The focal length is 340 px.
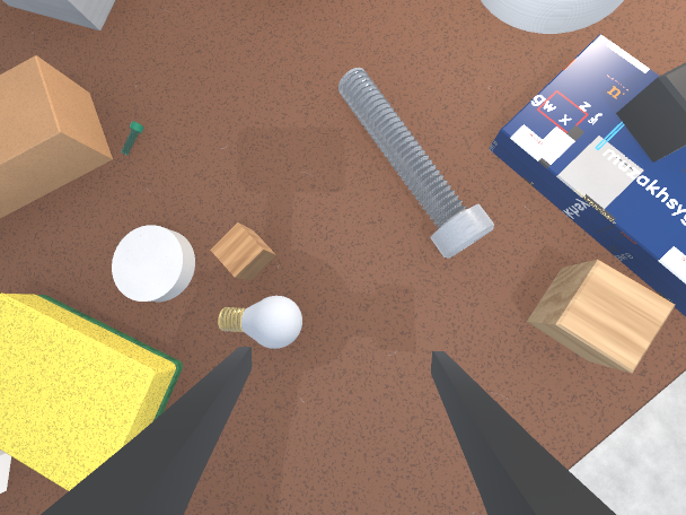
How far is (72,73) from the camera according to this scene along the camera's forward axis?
25.6cm

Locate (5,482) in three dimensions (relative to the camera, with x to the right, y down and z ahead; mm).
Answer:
(-210, 140, 215)

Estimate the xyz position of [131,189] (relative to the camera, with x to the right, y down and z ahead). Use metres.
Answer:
(-0.145, -0.047, 0.235)

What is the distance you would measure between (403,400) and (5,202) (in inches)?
11.48

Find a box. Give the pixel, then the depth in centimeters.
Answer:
(617, 175), 16.7 centimeters

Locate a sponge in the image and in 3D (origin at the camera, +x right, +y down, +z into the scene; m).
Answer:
(68, 386), at (-0.151, 0.071, 0.189)

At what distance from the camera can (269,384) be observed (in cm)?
20.2

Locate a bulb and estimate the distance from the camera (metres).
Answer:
(265,321), 0.178 metres

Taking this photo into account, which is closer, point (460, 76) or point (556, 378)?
point (556, 378)

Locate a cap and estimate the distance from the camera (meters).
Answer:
(152,264), 0.209 meters

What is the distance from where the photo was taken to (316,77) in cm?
22.7

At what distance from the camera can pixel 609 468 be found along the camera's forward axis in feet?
3.038

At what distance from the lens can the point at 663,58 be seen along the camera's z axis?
19.6 cm

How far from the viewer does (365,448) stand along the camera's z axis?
189 millimetres

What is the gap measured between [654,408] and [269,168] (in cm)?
125.8

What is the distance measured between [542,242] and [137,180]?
10.35 inches

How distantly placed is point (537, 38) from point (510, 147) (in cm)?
8.5

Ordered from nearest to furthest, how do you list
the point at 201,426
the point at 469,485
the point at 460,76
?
the point at 201,426
the point at 469,485
the point at 460,76

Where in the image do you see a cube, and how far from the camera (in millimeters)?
[243,252], 192 millimeters

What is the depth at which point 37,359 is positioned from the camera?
0.637 feet

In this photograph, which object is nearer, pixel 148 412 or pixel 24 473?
pixel 148 412

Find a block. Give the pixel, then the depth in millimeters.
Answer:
(601, 314), 149 millimeters

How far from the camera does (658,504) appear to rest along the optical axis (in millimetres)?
898
